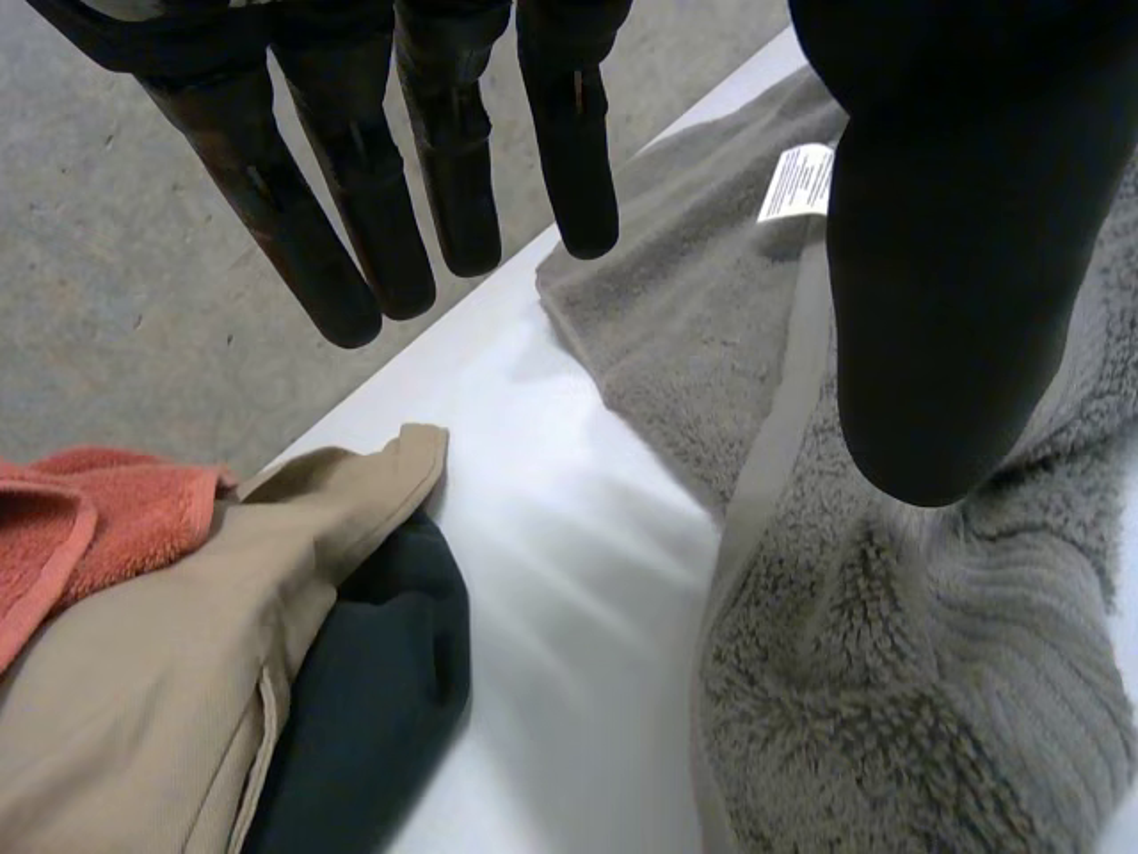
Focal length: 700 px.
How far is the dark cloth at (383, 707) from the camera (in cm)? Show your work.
True span ≈ 5.1 cm
Edge pixels: (302, 668), (451, 740)
Apparent span = √((451 − 302)² + (740 − 668)²) = 165 px
Distance = focal length × true span ÷ apparent span = 700 × 5.1 ÷ 165 = 21.6 cm
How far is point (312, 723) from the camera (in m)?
0.20
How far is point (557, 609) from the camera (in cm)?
23.8
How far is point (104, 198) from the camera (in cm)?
50.7
